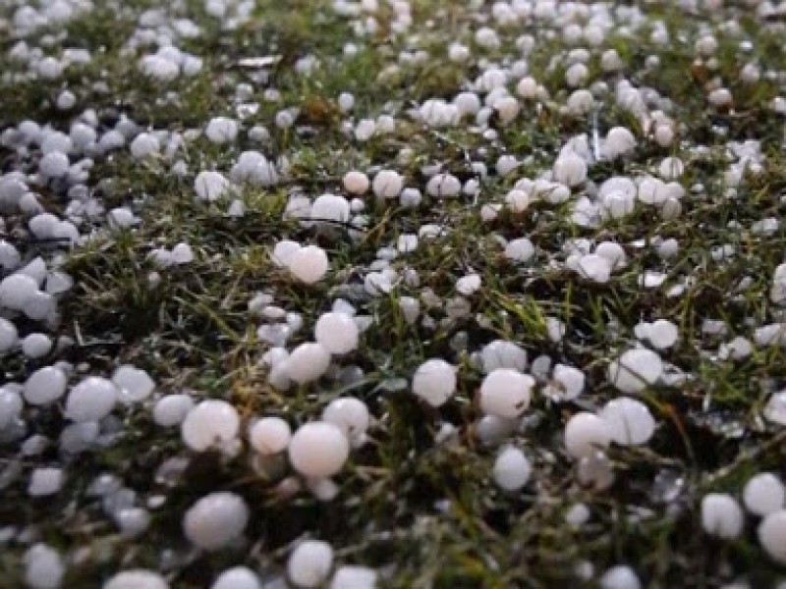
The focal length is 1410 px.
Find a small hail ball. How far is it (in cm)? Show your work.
Location: (215, 520)
Opposite edges: (186, 537), (245, 504)
Apparent size = √((245 - 186)² + (537 - 504)²) = 68 px
Physical size ≈ 1.0 cm
Distance from the camera = focal length × physical size / apparent size = 1410 × 1.0 / 68 = 20.7 cm
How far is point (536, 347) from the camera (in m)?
0.244
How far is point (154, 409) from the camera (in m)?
0.229
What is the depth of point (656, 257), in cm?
26.8
